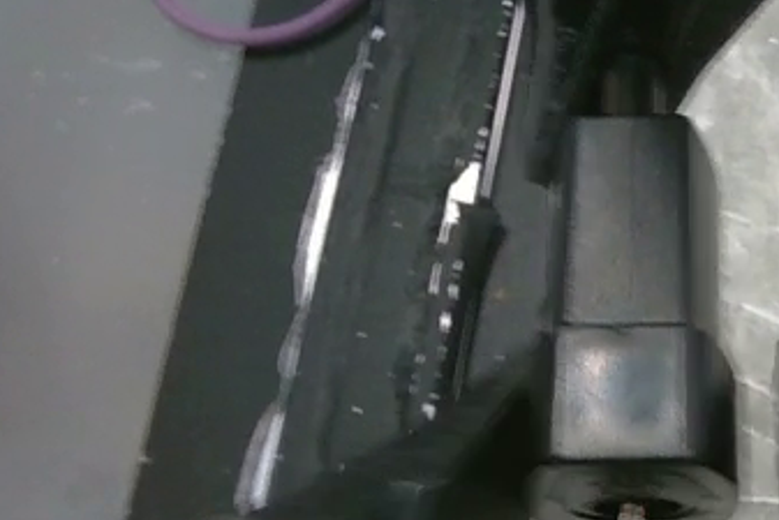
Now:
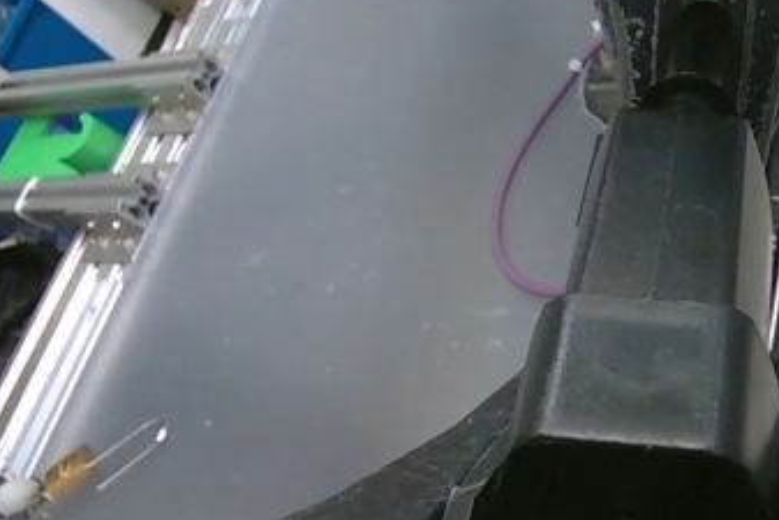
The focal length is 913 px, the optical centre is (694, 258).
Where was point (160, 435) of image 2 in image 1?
out of view
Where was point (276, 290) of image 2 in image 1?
out of view
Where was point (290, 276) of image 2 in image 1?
out of view
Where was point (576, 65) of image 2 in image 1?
out of view
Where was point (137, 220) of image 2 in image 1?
out of view
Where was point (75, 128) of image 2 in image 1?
out of view
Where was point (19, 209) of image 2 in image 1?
out of view
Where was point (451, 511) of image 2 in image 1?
on the gripper
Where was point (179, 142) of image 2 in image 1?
out of view
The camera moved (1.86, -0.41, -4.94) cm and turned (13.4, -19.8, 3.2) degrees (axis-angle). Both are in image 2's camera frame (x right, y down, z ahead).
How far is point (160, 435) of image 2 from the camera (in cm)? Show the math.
Match in image 1: out of view, so can't triangulate
Estimated depth ≈ 58.1 cm
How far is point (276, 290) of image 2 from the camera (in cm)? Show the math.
Match in image 1: out of view, so can't triangulate
Estimated depth ≈ 60.6 cm
